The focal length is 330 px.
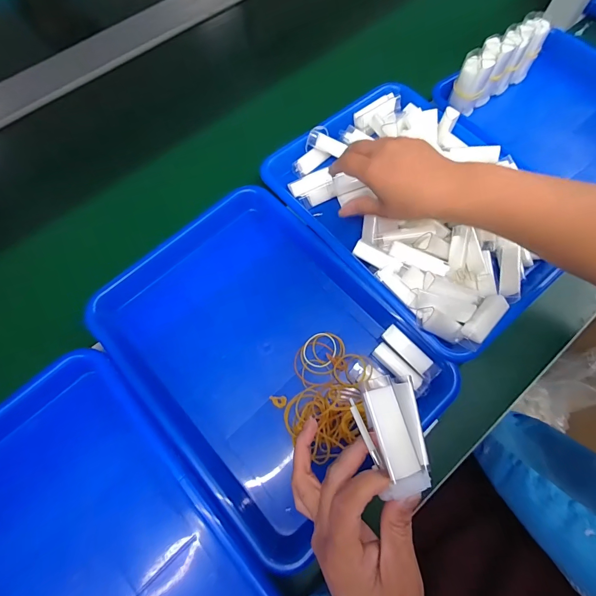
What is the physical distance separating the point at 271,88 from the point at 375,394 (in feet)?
2.253

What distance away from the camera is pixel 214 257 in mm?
407

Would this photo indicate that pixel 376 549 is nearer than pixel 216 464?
Yes

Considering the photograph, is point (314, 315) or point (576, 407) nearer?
point (314, 315)

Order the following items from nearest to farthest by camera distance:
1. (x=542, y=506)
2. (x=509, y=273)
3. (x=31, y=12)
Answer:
1. (x=542, y=506)
2. (x=509, y=273)
3. (x=31, y=12)

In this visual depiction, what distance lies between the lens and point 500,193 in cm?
26.5

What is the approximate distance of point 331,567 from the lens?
0.201 meters

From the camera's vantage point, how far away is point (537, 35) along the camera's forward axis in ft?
1.403

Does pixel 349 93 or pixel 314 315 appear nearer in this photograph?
pixel 314 315

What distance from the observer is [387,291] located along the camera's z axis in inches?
13.73

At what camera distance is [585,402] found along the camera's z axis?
0.649 m

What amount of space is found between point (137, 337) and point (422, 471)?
11.83 inches

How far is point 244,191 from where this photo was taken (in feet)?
1.302

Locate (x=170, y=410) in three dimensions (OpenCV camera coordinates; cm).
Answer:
(-12.5, 11.0, 32.6)

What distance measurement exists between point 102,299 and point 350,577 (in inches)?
13.18

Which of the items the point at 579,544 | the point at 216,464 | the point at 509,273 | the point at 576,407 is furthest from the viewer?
the point at 576,407

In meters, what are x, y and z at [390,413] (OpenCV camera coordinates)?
(0.061, 0.077, 0.221)

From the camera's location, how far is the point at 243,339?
0.397 metres

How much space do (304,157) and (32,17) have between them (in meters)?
1.491

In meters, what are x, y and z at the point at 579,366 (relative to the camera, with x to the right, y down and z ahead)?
(0.543, 0.133, 0.641)

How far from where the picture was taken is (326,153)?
43.0 centimetres

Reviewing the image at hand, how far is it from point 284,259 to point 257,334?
9.6cm

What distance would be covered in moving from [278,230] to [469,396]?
0.913ft
